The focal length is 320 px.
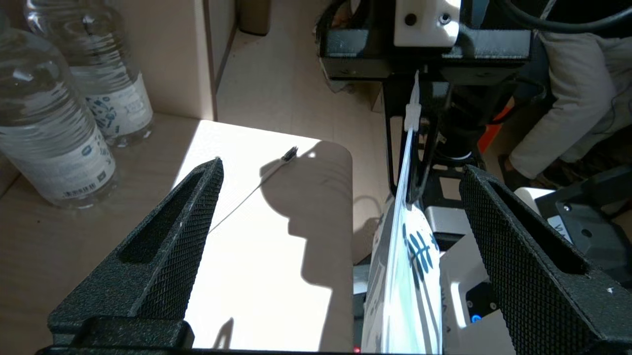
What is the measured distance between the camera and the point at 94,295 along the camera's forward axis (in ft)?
0.220

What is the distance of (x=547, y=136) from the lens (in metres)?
1.360

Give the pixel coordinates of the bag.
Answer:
(410, 275)

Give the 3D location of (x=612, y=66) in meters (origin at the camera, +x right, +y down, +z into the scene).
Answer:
(1.124, -0.436, 1.210)

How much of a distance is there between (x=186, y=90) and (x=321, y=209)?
213 mm

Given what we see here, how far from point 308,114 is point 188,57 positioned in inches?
50.62

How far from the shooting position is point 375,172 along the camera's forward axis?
58.74 inches

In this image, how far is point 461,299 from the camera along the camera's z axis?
453 mm

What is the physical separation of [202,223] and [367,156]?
147.2cm

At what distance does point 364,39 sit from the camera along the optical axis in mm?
172

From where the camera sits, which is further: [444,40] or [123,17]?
[123,17]

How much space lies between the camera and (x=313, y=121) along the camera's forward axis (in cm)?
159.0

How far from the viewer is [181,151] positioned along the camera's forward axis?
1.261ft

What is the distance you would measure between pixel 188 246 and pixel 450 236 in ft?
1.700

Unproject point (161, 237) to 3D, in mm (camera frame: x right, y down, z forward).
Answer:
(-43, 15, 88)

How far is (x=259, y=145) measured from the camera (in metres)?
0.411

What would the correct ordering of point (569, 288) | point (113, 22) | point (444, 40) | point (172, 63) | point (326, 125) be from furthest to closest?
point (326, 125) > point (172, 63) > point (113, 22) > point (444, 40) > point (569, 288)

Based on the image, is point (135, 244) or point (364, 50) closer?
point (135, 244)
